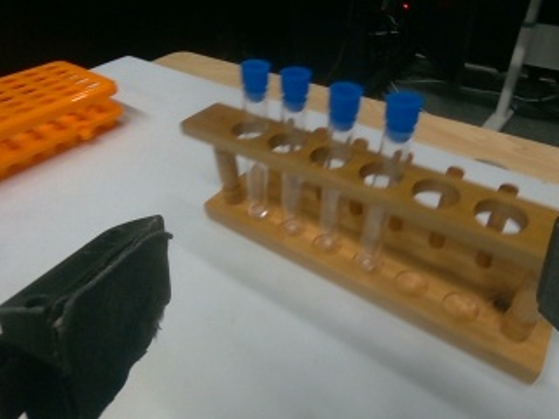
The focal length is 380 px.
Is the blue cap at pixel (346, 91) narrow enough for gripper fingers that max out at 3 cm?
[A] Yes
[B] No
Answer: A
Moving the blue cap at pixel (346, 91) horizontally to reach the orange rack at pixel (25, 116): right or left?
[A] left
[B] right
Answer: A
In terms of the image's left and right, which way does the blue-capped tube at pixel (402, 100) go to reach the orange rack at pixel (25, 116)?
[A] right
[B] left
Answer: B
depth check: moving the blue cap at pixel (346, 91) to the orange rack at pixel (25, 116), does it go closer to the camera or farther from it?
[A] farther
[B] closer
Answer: A
